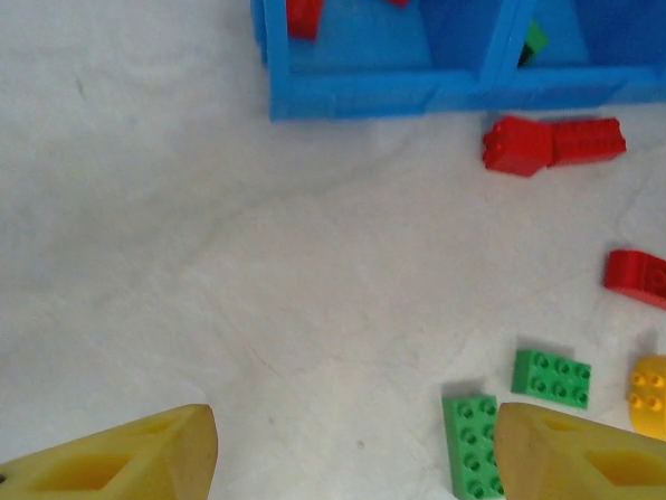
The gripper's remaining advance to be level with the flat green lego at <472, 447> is 13.2 cm.
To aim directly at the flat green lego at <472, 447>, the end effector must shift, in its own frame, down.
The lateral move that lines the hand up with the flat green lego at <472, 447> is 7.7 cm to the right.
